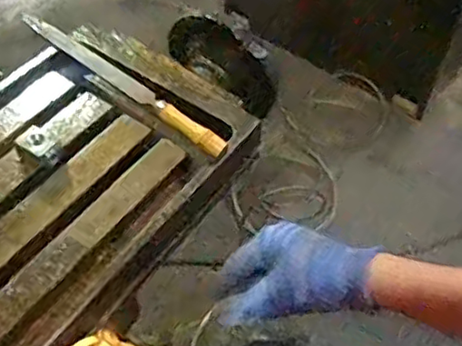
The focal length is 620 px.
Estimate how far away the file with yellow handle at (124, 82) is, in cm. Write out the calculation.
Edge pixels: (21, 19), (222, 154)
Actual size ≈ 24.4 cm
Size in pixels = √((222 - 21)² + (154 - 19)²) = 242 px
Depth = focal length × actual size / size in pixels = 620 × 24.4 / 242 = 62.5 cm
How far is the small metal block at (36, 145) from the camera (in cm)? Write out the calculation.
Edge pixels: (25, 131), (58, 162)
Actual size ≈ 3.9 cm
Size in pixels = √((58 - 25)² + (162 - 131)²) = 45 px
Depth = focal length × actual size / size in pixels = 620 × 3.9 / 45 = 53.7 cm
